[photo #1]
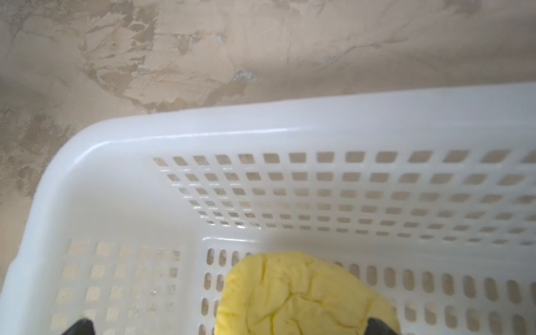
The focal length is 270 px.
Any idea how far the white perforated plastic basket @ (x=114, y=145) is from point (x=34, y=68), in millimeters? Approximately 297 millimeters.
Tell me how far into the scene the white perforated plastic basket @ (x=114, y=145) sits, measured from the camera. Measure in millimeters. Approximately 114 millimeters.
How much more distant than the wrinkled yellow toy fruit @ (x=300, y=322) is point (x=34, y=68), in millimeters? Approximately 169 millimeters.
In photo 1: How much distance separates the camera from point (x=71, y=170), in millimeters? Approximately 115 millimeters.
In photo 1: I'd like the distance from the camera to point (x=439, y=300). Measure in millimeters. Approximately 166 millimeters.
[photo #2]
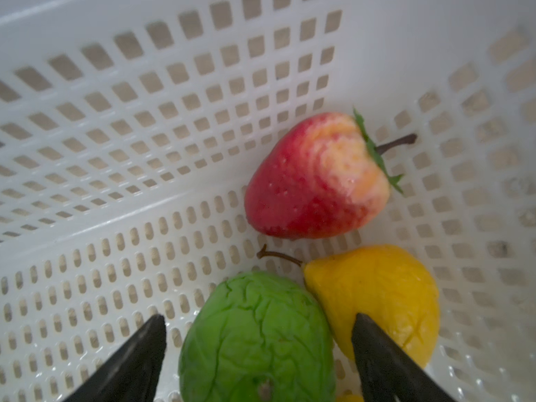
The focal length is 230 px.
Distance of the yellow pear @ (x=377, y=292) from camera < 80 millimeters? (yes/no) No.
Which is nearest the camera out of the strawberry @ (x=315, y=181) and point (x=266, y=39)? Point (x=266, y=39).
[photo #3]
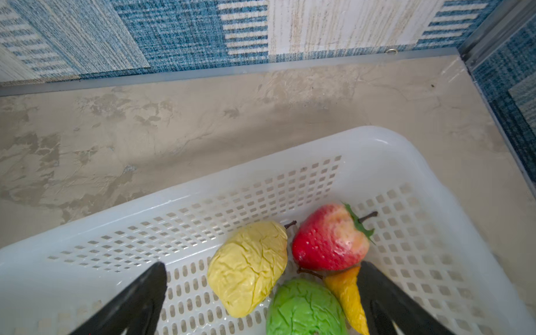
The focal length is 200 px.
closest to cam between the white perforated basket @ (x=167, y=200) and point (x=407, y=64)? The white perforated basket @ (x=167, y=200).
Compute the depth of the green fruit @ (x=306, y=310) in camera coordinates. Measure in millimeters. Approximately 158 millimeters.
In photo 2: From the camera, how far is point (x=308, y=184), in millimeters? Approximately 106 millimeters.
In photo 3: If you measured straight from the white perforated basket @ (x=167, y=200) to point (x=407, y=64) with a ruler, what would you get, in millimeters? Approximately 393 millimeters.
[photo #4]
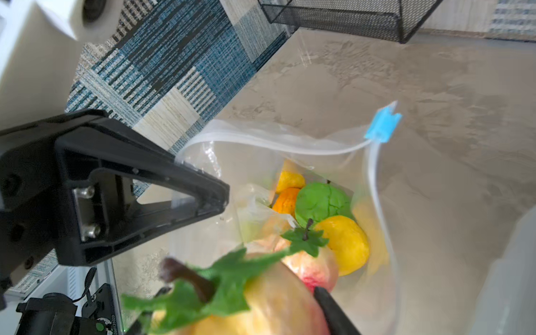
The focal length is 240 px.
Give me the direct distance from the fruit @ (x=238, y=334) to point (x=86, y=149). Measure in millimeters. Approximately 94 millimeters.
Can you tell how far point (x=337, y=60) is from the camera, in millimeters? Approximately 522 millimeters.
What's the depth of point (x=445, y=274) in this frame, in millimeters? Approximately 271 millimeters.
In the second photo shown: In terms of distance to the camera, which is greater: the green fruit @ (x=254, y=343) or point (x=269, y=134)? Point (x=269, y=134).
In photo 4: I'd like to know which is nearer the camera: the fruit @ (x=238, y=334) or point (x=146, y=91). The fruit @ (x=238, y=334).
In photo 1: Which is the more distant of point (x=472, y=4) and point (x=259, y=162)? Point (x=472, y=4).
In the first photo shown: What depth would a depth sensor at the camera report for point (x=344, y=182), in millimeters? Approximately 124 millimeters.
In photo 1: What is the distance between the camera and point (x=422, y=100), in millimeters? Approximately 94 millimeters.
